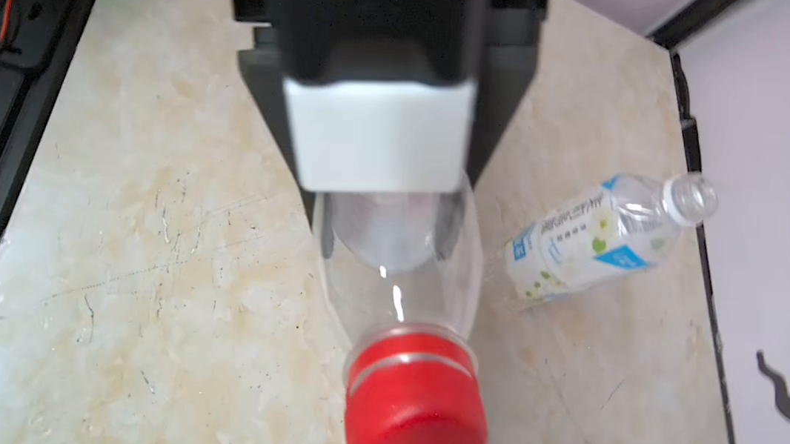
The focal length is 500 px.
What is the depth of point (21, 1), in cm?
36.5
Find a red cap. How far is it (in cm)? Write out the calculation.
Position in the image: (413, 391)
Endpoints: (345, 426), (481, 401)
Size in pixels = √((481 - 345)² + (426 - 401)²) = 138 px
Real size ≈ 3.1 cm
Distance from the camera = focal length × real size / size in pixels = 500 × 3.1 / 138 = 11.2 cm
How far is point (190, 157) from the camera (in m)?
0.394
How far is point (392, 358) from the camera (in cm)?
11.2
